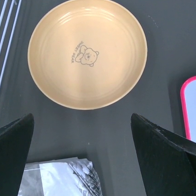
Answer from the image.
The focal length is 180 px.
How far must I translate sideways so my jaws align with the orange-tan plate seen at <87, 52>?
Right: 6 millimetres
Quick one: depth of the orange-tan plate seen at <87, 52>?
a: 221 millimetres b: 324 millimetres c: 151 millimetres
b: 324 millimetres
